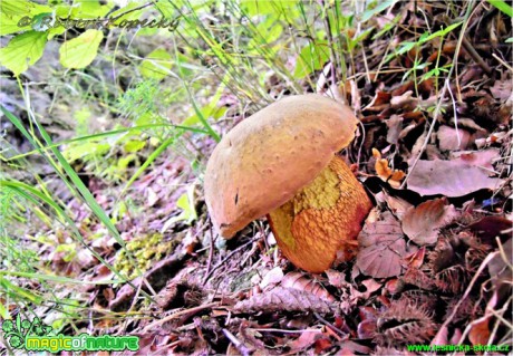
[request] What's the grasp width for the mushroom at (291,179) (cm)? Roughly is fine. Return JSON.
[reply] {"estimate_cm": 10}
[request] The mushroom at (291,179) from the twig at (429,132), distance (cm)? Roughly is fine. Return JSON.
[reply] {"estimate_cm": 12}
